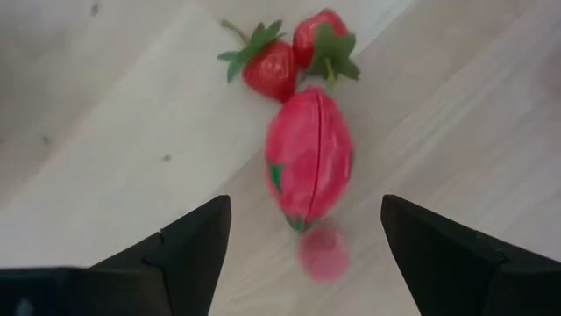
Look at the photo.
<question>Would a 70 millimetres advance of the TCP along its approach vector fall short of the glossy red oval toy vegetable at (308,158)? Write 1 for yes and 0 for no.</question>
<answer>0</answer>
